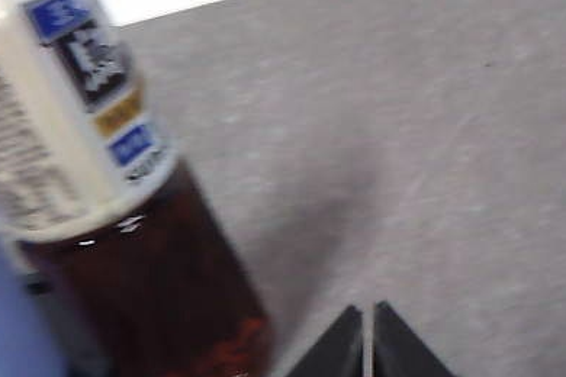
the bottle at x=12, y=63 side relative to gripper (left/right)	left
Up/down (gripper camera) from the gripper axis to the bottle	up
end effector to the bottle axial	0.07 m
